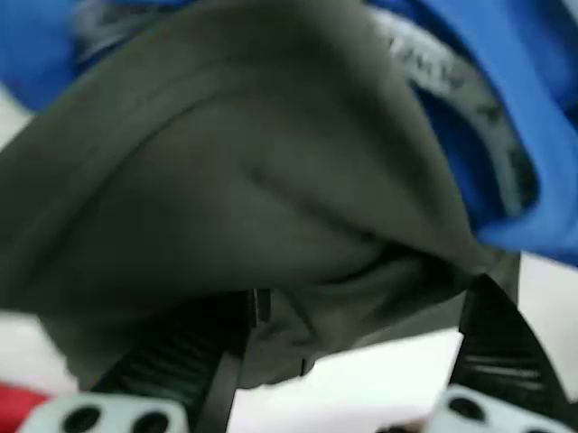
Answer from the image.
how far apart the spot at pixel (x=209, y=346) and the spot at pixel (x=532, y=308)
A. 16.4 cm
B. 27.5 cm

A

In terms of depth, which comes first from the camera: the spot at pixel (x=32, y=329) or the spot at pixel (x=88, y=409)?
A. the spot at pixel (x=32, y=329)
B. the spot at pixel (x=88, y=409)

B

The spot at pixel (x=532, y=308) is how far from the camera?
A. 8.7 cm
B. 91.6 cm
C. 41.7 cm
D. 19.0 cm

D

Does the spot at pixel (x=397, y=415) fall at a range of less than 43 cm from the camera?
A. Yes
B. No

A

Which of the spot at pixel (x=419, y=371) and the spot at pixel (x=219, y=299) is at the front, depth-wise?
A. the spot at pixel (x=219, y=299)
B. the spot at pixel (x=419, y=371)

A

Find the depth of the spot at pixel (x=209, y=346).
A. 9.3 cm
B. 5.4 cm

A

